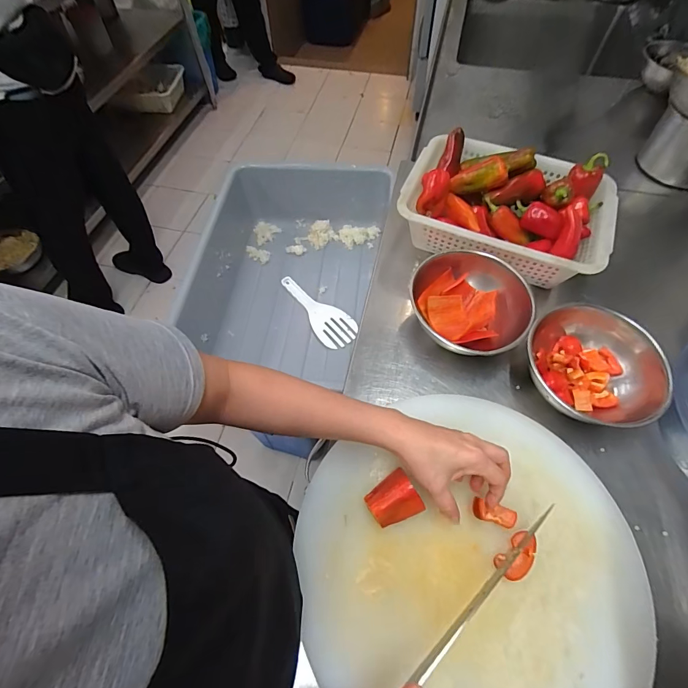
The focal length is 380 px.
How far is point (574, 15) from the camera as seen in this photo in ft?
4.126

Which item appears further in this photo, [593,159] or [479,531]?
[593,159]

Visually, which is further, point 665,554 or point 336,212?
point 336,212

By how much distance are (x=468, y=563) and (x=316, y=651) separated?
0.583 feet

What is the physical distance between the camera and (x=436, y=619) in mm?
378

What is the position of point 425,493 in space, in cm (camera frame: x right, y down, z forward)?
(9.5, 17.5, 44.2)

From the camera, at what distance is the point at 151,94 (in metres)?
1.922

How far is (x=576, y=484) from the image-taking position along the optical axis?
44.3 cm

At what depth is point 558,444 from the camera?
1.528ft

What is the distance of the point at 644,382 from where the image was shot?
0.465 meters

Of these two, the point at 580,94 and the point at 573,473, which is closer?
the point at 573,473

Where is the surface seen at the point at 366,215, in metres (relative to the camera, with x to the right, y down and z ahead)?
(0.063, -0.350, 1.025)

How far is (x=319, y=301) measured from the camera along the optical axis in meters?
0.939

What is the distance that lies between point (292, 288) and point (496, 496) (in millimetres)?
700

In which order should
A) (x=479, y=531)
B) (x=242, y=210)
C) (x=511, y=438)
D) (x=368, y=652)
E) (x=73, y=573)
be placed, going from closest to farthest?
1. (x=73, y=573)
2. (x=368, y=652)
3. (x=479, y=531)
4. (x=511, y=438)
5. (x=242, y=210)

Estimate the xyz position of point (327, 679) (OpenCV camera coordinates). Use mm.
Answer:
(-16, 313, 351)

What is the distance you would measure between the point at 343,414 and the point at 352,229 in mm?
735

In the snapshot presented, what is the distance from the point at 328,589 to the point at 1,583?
31.4 cm

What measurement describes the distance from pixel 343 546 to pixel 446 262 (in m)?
0.419

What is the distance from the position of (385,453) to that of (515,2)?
5.308ft

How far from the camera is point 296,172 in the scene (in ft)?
3.045

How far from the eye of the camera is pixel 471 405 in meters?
0.496

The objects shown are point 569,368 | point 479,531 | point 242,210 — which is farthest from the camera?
point 242,210
